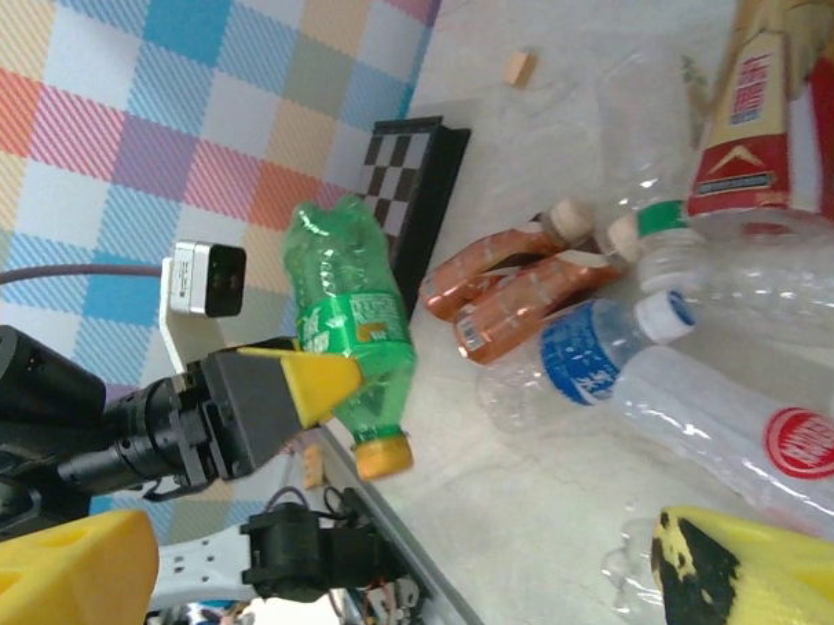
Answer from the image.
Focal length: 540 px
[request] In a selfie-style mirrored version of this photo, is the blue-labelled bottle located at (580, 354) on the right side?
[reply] no
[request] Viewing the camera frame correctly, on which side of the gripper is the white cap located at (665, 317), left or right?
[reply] right
